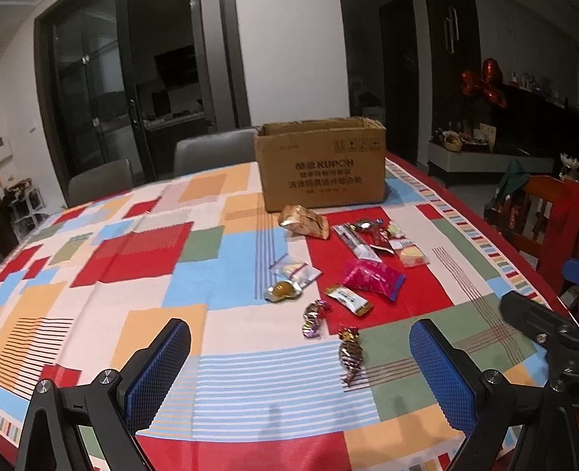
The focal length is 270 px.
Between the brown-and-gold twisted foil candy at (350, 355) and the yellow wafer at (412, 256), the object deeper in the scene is the yellow wafer.
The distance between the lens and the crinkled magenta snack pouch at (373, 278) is 298 mm.
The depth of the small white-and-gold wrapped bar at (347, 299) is 295 mm.
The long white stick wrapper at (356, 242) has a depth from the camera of 380 mm.
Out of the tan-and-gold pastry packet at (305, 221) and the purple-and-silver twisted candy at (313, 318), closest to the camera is the purple-and-silver twisted candy.
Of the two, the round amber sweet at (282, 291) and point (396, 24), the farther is point (396, 24).
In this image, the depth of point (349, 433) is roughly 174 mm.
